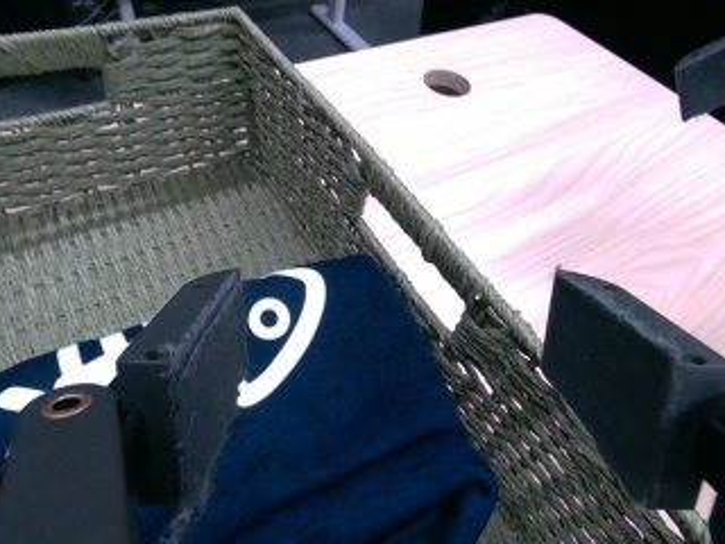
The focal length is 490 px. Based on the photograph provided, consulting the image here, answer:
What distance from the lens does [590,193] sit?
16.93 inches

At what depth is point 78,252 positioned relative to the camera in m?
0.31

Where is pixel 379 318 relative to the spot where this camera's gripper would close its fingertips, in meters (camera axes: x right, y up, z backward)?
(0.000, -0.015, -0.123)

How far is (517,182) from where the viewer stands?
42.6 cm

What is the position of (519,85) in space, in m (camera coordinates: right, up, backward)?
(0.168, 0.200, -0.527)

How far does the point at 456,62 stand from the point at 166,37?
1.128ft

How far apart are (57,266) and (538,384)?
285mm

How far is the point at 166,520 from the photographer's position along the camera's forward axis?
179 millimetres

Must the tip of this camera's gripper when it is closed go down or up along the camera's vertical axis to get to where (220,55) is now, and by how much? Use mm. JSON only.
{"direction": "up", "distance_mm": 147}

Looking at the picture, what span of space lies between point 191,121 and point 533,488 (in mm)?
303

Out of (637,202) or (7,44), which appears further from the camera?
(637,202)

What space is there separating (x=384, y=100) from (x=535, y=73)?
195mm

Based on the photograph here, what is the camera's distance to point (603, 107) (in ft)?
1.72

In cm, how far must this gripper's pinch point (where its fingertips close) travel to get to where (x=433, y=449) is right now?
11.1

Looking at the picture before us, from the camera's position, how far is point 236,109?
349 mm

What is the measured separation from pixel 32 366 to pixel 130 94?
0.18m

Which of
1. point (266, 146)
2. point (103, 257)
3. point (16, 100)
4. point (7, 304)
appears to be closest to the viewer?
point (7, 304)

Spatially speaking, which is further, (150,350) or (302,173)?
(302,173)

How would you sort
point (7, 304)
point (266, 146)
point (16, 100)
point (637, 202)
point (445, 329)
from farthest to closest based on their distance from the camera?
point (16, 100) → point (637, 202) → point (266, 146) → point (7, 304) → point (445, 329)

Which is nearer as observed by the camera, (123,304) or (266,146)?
(123,304)

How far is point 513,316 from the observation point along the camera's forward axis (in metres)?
0.19

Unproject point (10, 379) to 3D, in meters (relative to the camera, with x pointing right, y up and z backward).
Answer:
(-0.147, -0.045, -0.201)

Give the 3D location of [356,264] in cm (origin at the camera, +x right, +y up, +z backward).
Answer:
(-0.3, 0.4, -25.4)

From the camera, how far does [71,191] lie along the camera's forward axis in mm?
330

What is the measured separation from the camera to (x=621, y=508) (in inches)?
6.82

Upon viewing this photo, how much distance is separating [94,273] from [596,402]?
30.2cm

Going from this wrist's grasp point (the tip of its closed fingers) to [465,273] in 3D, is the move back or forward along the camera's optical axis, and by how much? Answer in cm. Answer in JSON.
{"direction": "forward", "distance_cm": 8.4}
